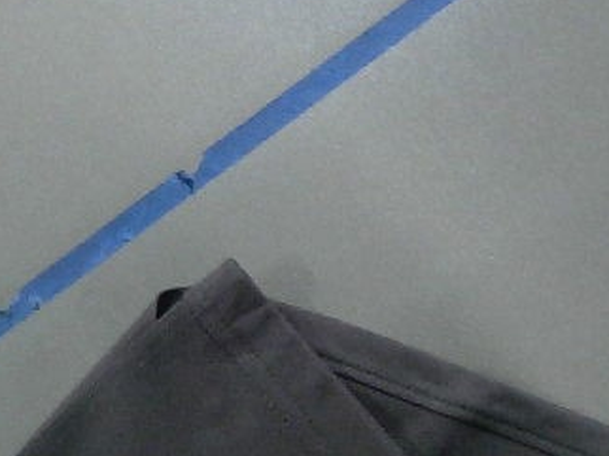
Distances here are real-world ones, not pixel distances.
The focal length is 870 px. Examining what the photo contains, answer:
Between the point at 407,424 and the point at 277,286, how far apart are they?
59 millimetres

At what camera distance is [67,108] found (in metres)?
0.31

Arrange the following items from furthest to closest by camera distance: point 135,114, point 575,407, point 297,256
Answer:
point 135,114, point 297,256, point 575,407

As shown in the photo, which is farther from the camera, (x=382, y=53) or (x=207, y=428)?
(x=382, y=53)

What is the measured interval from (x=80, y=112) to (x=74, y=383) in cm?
9.5

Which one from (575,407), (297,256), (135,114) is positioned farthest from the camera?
(135,114)

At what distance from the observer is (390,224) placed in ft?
0.91

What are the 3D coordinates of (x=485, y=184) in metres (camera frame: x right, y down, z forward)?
(0.056, -0.013, 0.275)

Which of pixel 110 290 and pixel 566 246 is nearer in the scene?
pixel 566 246

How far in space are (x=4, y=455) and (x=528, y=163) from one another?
0.19 metres

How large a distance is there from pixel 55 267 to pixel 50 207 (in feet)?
0.07

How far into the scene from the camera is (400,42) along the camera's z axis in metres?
0.29

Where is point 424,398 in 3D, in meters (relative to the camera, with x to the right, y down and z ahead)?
(0.036, 0.051, 0.262)

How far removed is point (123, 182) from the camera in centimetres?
29.8

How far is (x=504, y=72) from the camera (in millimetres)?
282

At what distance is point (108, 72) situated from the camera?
1.012ft

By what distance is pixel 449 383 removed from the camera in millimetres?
262

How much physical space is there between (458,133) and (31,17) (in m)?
0.16

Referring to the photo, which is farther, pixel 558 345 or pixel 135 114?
pixel 135 114

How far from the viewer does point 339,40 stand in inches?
11.63

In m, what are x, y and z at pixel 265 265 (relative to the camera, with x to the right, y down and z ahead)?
(-0.013, 0.012, 0.281)

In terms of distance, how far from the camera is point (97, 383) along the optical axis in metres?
0.28

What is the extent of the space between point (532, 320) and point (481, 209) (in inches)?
1.48
